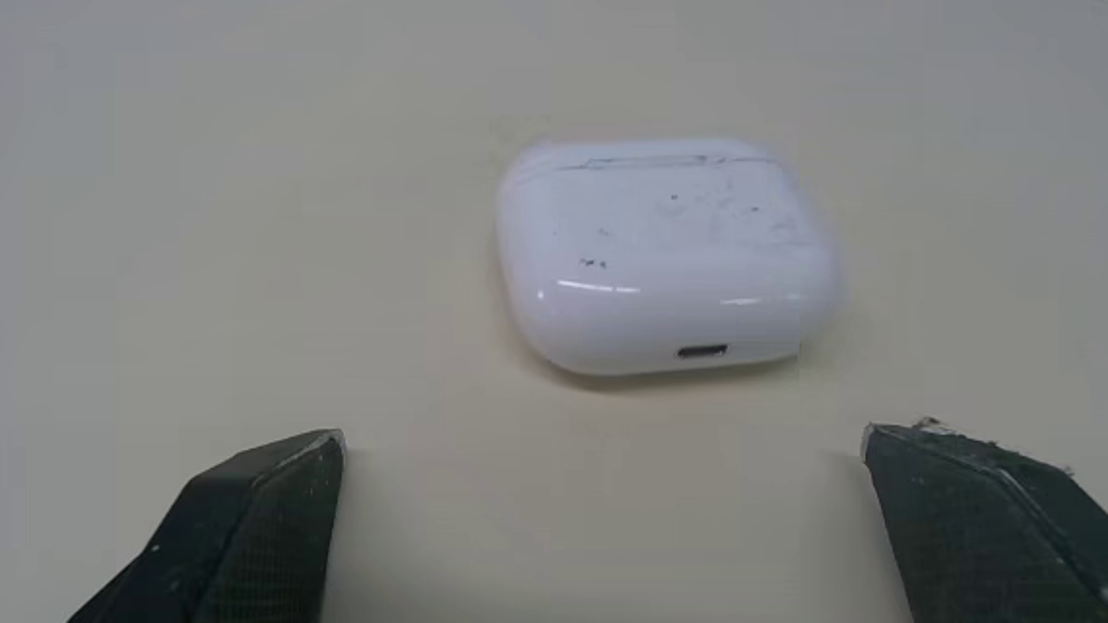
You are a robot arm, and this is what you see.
Operator: Is the earbud case small enough across to fit a 0.03 meters opening? (Y/N)
Robot: N.
Operator: What's the depth to the earbud case?
Robot: 0.109 meters.
